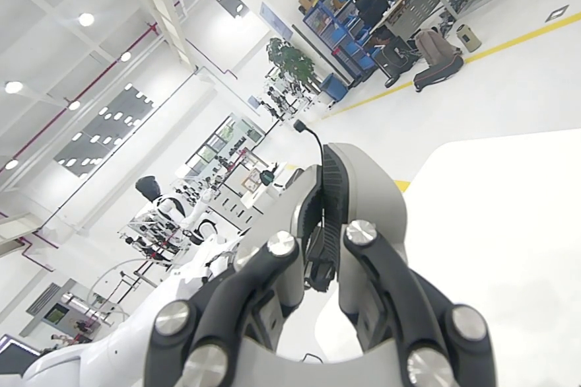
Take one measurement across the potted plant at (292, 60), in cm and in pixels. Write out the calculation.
Real size ≈ 117.3 cm
Edges: (268, 43), (317, 79)
Size in the image = √((317 - 268)² + (79 - 43)²) = 61 px
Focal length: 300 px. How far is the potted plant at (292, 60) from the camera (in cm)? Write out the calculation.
Depth = focal length · real size / size in the image = 300 · 117.3 / 61 = 576.9 cm
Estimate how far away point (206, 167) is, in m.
6.958
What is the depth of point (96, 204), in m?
6.632
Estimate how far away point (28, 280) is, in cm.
574.6
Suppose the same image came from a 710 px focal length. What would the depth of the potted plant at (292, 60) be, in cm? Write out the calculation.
Depth = focal length · real size / size in the image = 710 · 117.3 / 61 = 1365.3 cm
